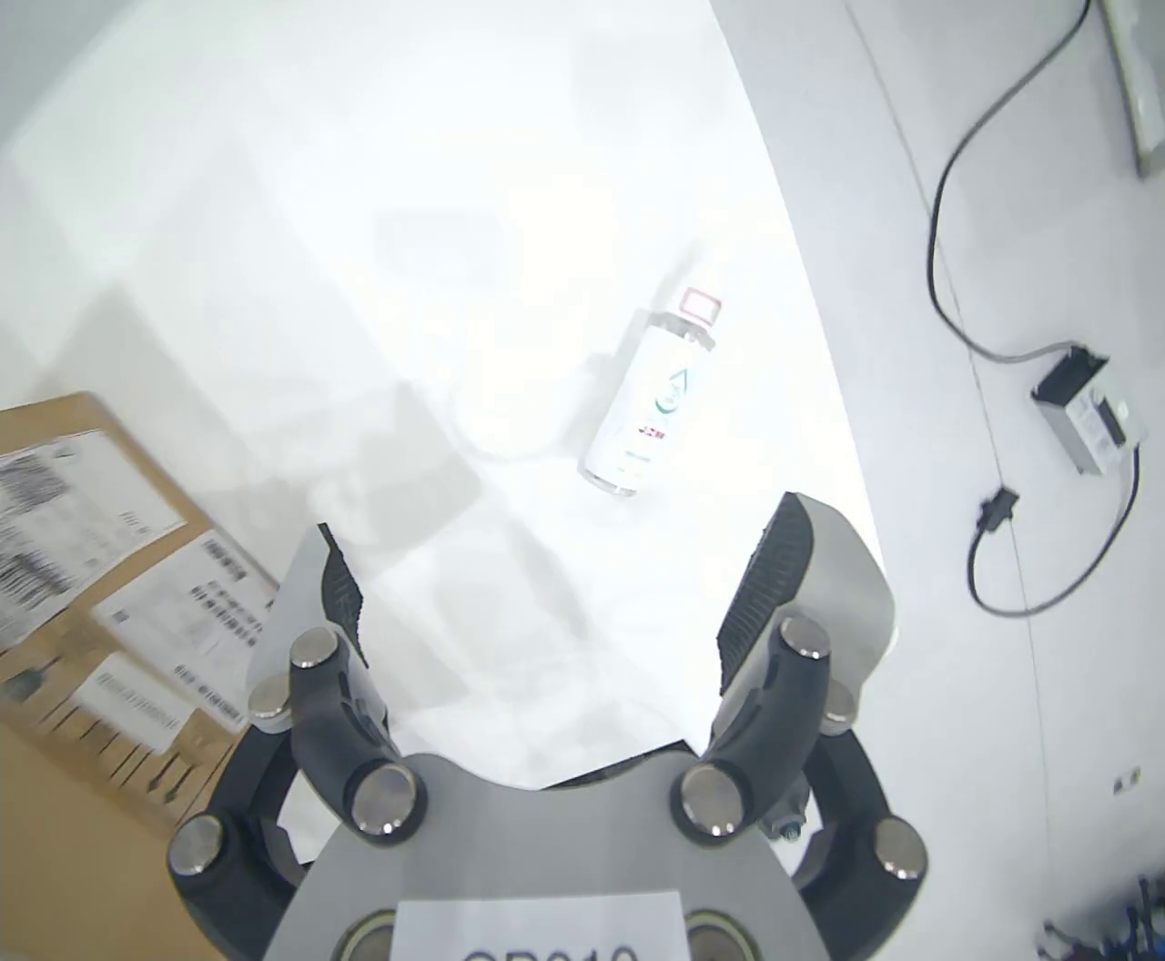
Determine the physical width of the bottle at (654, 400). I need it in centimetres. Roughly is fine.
4 centimetres
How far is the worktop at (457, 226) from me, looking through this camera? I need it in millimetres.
231 millimetres
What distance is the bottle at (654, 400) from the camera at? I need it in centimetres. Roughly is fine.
23 centimetres
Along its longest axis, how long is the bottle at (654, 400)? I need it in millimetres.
113 millimetres
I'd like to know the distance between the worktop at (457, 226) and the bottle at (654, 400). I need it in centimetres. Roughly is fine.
14 centimetres
